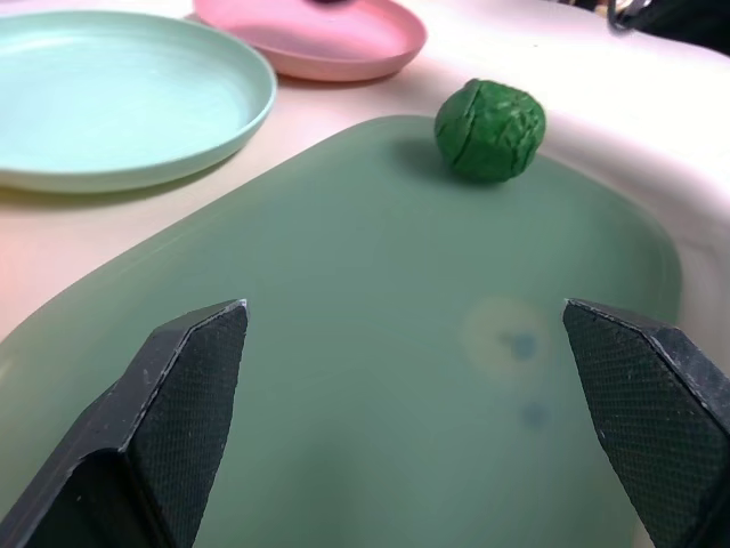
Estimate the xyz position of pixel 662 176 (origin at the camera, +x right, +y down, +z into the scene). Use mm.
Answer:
(208, -70, 311)

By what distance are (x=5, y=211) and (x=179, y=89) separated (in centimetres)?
13.5

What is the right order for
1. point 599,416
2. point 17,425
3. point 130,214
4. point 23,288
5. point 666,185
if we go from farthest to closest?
point 666,185, point 130,214, point 23,288, point 17,425, point 599,416

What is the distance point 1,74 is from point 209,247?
7.88 inches

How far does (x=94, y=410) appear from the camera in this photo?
2.42 inches

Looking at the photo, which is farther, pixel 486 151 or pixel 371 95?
pixel 371 95

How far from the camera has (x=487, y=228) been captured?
0.779 feet

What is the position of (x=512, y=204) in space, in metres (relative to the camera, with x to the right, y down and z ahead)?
(0.084, -0.041, 0.256)

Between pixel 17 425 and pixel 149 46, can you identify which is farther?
pixel 149 46

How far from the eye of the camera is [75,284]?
17.9cm

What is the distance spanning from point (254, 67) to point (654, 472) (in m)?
0.310

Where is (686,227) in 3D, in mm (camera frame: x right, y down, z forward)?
(195, -29, 270)

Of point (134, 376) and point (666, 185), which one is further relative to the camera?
point (666, 185)

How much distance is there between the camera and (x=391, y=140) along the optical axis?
0.288m

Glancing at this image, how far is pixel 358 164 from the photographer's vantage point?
26.5 cm

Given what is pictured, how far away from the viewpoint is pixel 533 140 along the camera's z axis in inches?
9.48

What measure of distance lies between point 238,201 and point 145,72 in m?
0.150

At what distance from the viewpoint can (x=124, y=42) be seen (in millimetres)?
318

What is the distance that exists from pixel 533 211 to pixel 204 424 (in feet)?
0.737

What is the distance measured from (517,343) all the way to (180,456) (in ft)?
0.491

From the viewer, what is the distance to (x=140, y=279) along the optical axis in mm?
185

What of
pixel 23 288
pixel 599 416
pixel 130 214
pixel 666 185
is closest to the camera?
pixel 599 416

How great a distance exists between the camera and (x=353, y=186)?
249 millimetres
